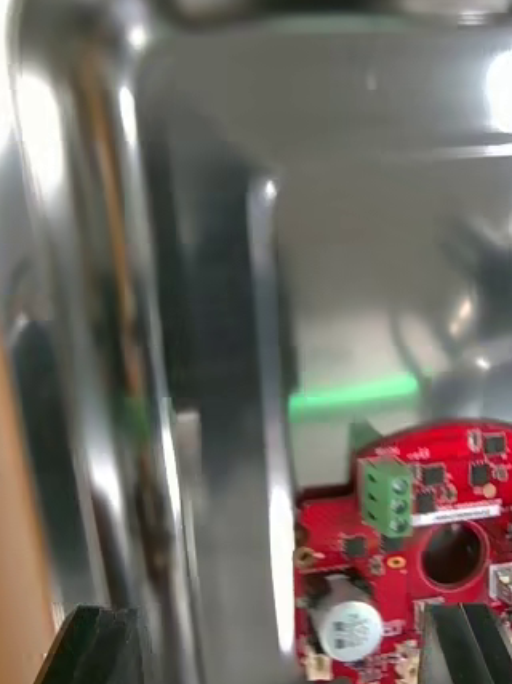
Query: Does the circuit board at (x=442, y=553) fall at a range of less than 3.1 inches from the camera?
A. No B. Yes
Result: A
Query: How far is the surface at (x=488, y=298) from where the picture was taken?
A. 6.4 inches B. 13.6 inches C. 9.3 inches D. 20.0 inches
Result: A
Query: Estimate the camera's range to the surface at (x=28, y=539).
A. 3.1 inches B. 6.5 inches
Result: B
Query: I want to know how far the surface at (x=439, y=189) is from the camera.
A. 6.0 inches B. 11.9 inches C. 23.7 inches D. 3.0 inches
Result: A
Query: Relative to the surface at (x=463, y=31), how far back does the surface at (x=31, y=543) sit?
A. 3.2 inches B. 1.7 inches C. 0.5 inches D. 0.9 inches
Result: D
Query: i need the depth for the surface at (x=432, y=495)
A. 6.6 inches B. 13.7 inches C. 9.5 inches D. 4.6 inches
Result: A
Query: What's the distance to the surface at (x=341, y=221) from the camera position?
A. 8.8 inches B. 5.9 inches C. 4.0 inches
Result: B
